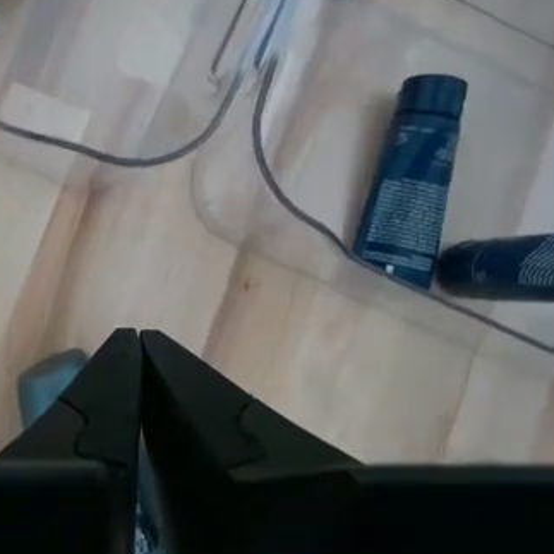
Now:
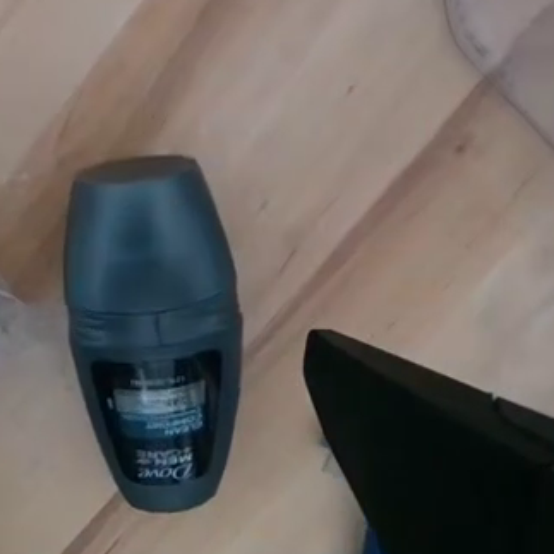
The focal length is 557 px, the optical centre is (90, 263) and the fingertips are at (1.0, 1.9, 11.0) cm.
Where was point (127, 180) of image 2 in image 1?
[48, 373]
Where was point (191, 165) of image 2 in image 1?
[81, 353]
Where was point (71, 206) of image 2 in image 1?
[19, 396]
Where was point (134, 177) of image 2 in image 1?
[52, 370]
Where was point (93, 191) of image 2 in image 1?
[30, 384]
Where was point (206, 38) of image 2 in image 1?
[75, 271]
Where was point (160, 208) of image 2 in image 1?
[70, 383]
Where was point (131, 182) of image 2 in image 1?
[50, 373]
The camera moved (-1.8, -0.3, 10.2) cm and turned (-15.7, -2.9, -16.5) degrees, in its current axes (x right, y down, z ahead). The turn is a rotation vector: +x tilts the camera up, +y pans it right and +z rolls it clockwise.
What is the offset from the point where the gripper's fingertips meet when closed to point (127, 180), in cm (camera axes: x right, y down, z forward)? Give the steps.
Match in image 1: (48, 373)
Lens distortion: small
With the camera's turn undone = (48, 373) rotated by (15.7, 2.9, 16.5) degrees = (69, 209)
Parallax in x = 69 - 127 = -58 px
Pixels from centre = 69 - 90 = -21 px
Depth = (focal length * move right - pixels from centre * move ahead) / parallax = (557 * (-1.8) - (-21) * 10.2) / (-58) = (-1002.6 - (-214.2)) / (-58) = -788.4 / (-58) = 13.6 cm
Right of the camera = (x - centre x) * depth / focal length = (127 - 90) * 13.6 / 557 = 0.9 cm
Down from the camera = (y - centre y) * depth / focal length = (180 - 263) * 13.6 / 557 = -2.0 cm
Offset = (right, down, depth) - fingertips = (0.9, -2.0, 13.6) - (1.0, 1.9, 11.0) = (-0.1, -3.9, 2.6) cm
Would closing now pinch that exact spot? no
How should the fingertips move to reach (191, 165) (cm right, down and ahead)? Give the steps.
Match in image 1: (81, 353)
Lens distortion: small
With the camera's turn undone = (81, 353) rotated by (15.7, 2.9, 16.5) degrees = (106, 199)
Parallax in x = 106 - 191 = -85 px
Pixels from centre = 106 - 90 = 16 px
Depth = (focal length * move right - pixels from centre * move ahead) / parallax = (557 * (-1.8) - 16 * 10.2) / (-85) = (-1002.6 - 163.2) / (-85) = -1165.8 / (-85) = 13.7 cm
Right of the camera = (x - centre x) * depth / focal length = (191 - 90) * 13.7 / 557 = 2.5 cm
Down from the camera = (y - centre y) * depth / focal length = (165 - 263) * 13.7 / 557 = -2.4 cm
Offset = (right, down, depth) - fingertips = (2.5, -2.4, 13.7) - (1.0, 1.9, 11.0) = (1.5, -4.3, 2.7) cm
Would closing now pinch that exact spot? no
